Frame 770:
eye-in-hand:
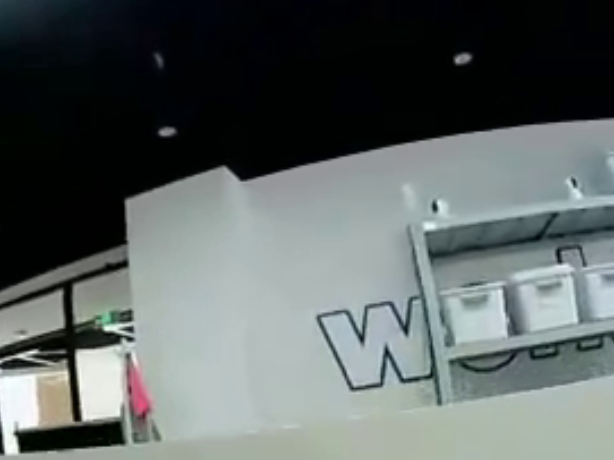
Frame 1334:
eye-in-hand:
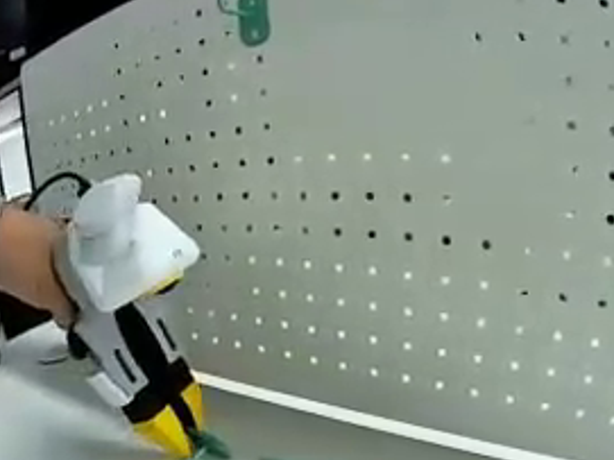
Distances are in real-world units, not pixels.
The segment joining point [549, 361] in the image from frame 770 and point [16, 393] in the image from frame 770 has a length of 13.4 feet.
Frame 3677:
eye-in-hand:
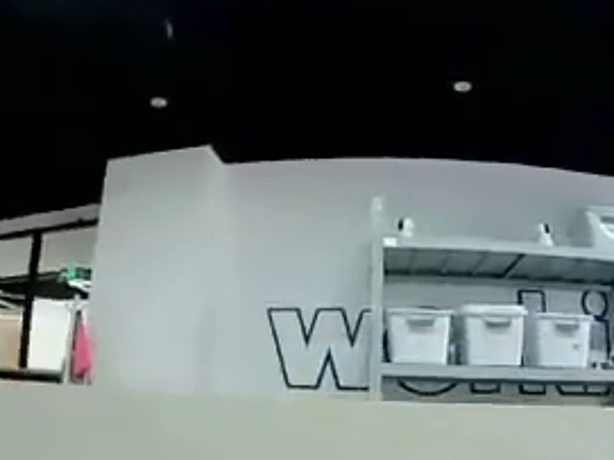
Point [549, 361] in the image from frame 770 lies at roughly 7.5 feet from the camera.
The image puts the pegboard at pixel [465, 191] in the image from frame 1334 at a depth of 0.9 feet.
